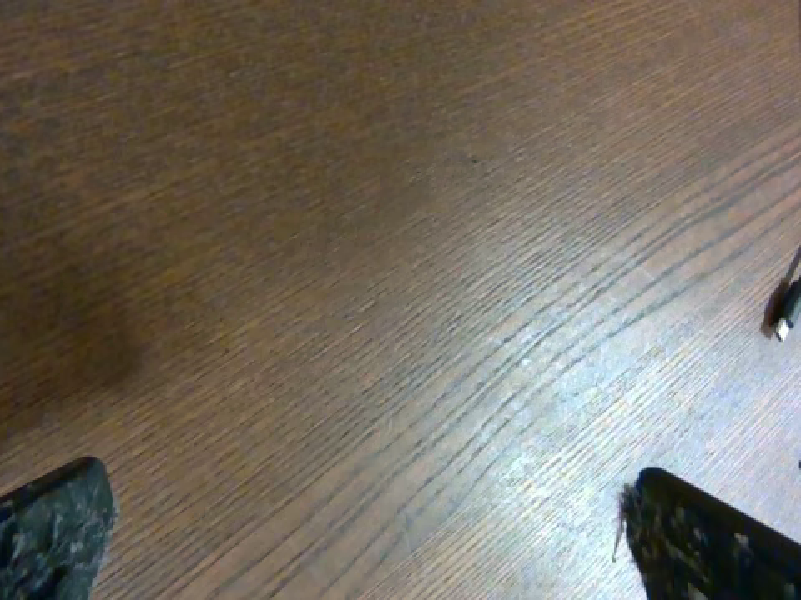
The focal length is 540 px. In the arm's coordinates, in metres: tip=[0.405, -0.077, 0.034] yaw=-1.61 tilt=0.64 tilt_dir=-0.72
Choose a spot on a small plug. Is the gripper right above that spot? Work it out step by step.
Small plug: at (793, 297)
Going straight down, the gripper lands at: (298, 436)
Error right in the image ≈ 0.226 m
Error up in the image ≈ 0.040 m
Image right, in the arm's axes = (cos(yaw), sin(yaw)) = (cos(-1.61), sin(-1.61)) = (-0.039, -0.999)
Image up, in the arm's axes = (-sin(yaw), cos(yaw)) = (0.999, -0.039)
Move = error right · image right + error up · image up = 0.226 · (-0.039, -0.999) + 0.040 · (0.999, -0.039) = (0.031, -0.227) m
Goal = tip + move = (0.405, -0.077) + (0.031, -0.227) = (0.436, -0.304) m
Length of the move = √(0.031² + (-0.227)²) = 0.229 m
Lined up (within 0.02 m)? 0.229 ≥ 0.02, so no
